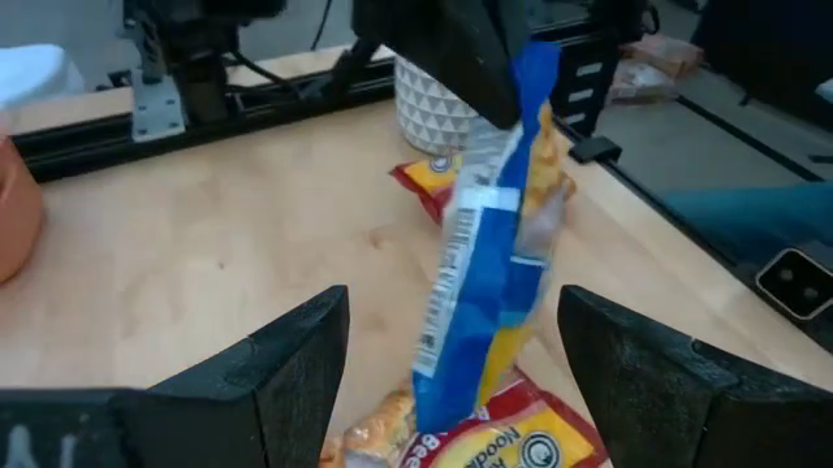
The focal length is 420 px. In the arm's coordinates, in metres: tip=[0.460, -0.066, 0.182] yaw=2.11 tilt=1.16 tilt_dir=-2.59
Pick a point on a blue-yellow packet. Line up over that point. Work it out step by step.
Blue-yellow packet: pixel (490, 284)
Going straight down, the gripper lands at: (452, 386)
Error right in the picture ≈ 0.012 m
Error up in the picture ≈ 0.022 m
Picture right, in the arm's axes = (cos(yaw), sin(yaw)) = (cos(2.11), sin(2.11)) = (-0.513, 0.858)
Picture up, in the arm's axes = (-sin(yaw), cos(yaw)) = (-0.858, -0.513)
Move = error right · picture right + error up · picture up = 0.012 · (-0.513, 0.858) + 0.022 · (-0.858, -0.513) = (-0.025, -0.001) m
Goal = tip + move = (0.460, -0.066) + (-0.025, -0.001) = (0.435, -0.067) m
Length of the move = √((-0.025)² + (-0.001)²) = 0.025 m
Lined up already (within 0.02 m)? 0.025 ≥ 0.02, so no
